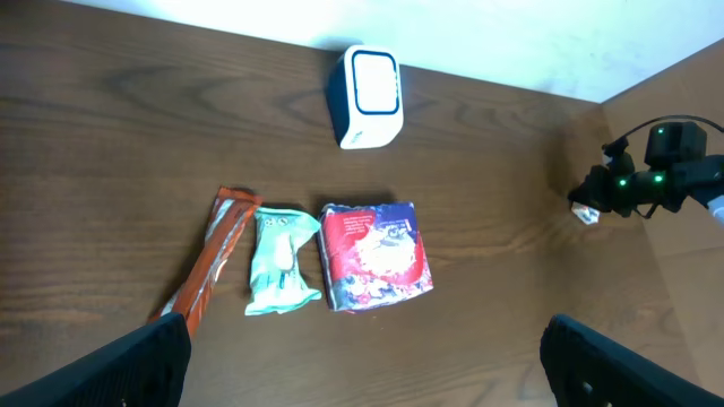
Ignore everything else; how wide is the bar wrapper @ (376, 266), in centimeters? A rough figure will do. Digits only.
13

